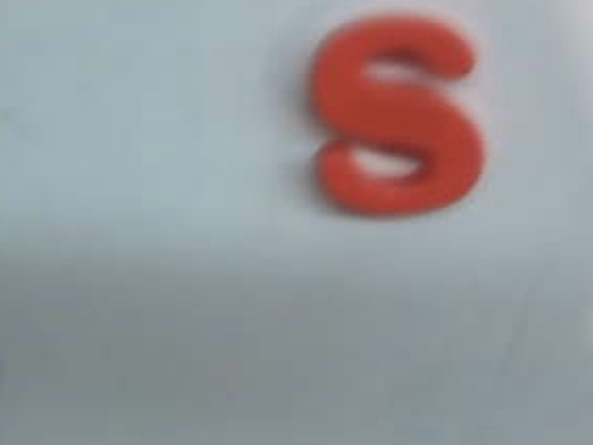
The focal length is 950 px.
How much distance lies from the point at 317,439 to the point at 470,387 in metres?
0.02

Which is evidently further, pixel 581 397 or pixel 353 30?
pixel 581 397

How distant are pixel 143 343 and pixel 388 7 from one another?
53 millimetres

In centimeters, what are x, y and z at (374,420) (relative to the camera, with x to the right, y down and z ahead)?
(1.1, 2.7, 13.2)

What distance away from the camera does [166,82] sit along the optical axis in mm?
115

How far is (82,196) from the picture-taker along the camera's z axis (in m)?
0.12

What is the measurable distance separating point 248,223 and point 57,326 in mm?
30

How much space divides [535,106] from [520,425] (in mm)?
44

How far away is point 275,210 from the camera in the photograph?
0.397 ft

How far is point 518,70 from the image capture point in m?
0.12

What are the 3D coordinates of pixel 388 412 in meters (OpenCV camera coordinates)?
(0.013, 0.026, 0.131)

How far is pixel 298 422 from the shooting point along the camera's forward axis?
132mm

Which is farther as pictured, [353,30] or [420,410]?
[420,410]

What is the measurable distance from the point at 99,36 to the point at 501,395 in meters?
0.07

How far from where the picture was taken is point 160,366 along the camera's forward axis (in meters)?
0.13

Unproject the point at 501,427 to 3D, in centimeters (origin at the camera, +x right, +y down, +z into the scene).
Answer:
(2.8, 2.8, 13.3)

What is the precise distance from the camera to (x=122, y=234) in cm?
12.1

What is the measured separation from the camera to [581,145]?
12.0 cm

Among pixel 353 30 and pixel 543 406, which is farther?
pixel 543 406

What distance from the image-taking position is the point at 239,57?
0.375 ft
